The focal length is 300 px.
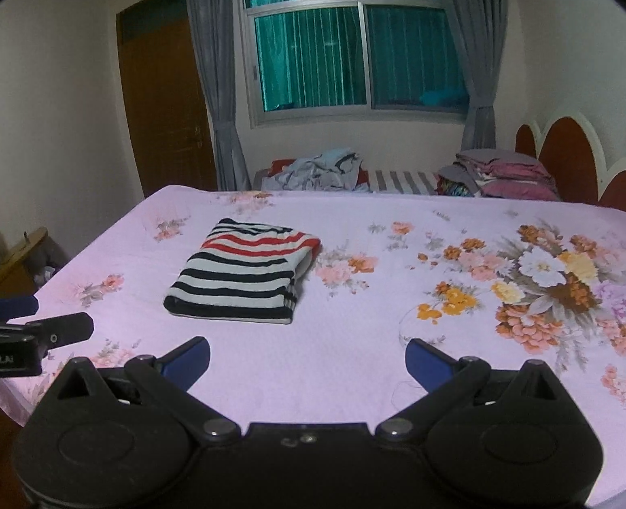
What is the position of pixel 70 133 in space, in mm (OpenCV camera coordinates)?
(-1923, -995, 1676)

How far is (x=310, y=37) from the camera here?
5.870 feet

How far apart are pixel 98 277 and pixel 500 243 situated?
92.3cm

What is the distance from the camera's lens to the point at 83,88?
5.486ft

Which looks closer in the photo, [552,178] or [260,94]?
[552,178]

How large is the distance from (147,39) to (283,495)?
2.89 metres

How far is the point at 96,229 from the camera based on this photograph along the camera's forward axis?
2096 millimetres

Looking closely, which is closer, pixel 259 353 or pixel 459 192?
pixel 259 353

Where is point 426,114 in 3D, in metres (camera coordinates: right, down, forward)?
(0.816, -1.017, 1.901)

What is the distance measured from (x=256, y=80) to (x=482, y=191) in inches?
68.51

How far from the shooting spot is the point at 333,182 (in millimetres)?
1685

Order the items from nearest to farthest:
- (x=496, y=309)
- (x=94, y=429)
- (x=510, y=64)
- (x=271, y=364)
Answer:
1. (x=94, y=429)
2. (x=271, y=364)
3. (x=496, y=309)
4. (x=510, y=64)

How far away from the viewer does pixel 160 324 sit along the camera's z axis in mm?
441

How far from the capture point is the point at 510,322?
0.39 metres

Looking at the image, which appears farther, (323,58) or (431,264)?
(323,58)

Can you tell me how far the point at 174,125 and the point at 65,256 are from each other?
1388 millimetres

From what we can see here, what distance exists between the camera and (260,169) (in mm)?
2250

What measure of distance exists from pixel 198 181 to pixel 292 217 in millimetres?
1925

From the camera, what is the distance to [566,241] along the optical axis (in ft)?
1.83

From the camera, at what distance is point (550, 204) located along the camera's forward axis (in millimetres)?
740

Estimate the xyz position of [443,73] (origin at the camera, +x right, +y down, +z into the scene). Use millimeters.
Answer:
(951, -1338, 1766)

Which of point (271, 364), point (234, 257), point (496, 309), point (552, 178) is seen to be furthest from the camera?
point (552, 178)

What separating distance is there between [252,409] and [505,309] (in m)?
0.41
